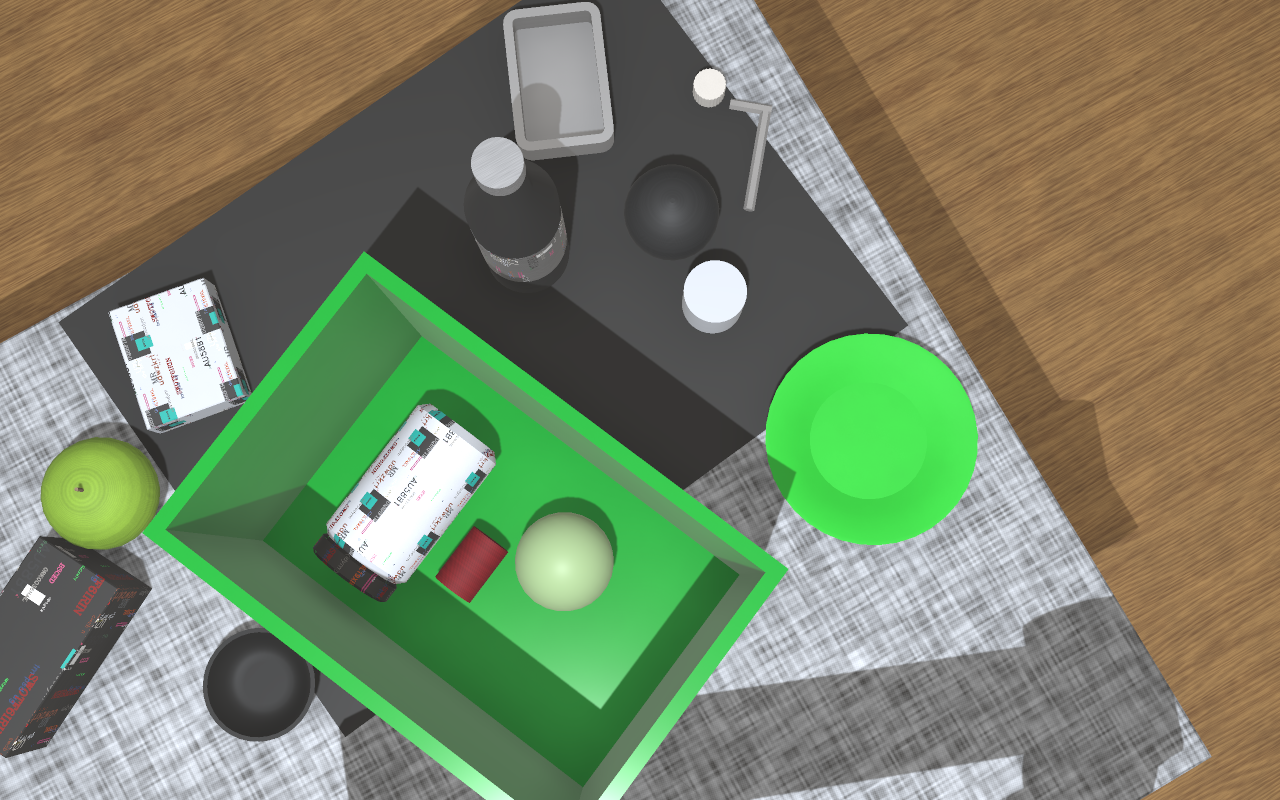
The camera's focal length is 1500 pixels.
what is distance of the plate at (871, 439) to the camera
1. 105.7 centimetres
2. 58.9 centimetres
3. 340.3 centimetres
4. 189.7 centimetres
1
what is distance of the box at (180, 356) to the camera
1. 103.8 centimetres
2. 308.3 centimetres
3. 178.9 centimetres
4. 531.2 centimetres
1
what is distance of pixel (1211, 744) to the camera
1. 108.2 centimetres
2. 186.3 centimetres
2
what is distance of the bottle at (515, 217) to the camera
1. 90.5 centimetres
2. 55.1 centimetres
1
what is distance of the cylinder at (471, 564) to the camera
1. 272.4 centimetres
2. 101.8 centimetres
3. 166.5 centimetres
2
